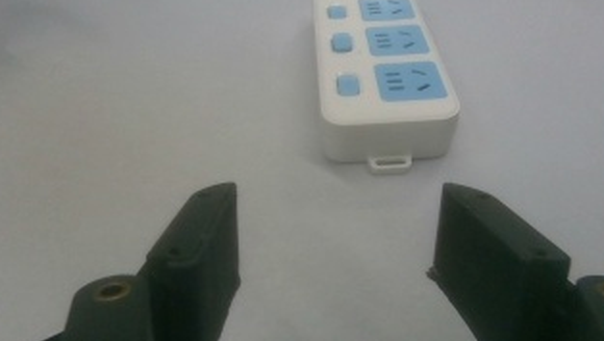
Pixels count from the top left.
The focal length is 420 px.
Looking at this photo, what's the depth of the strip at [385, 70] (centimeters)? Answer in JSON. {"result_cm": 24}
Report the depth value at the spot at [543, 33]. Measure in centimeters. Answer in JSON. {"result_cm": 31}
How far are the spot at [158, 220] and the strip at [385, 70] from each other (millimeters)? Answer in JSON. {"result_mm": 147}
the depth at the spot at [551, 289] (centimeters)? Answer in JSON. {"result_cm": 7}
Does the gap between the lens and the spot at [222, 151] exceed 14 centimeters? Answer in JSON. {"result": true}
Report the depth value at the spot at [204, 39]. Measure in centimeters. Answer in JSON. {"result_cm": 33}
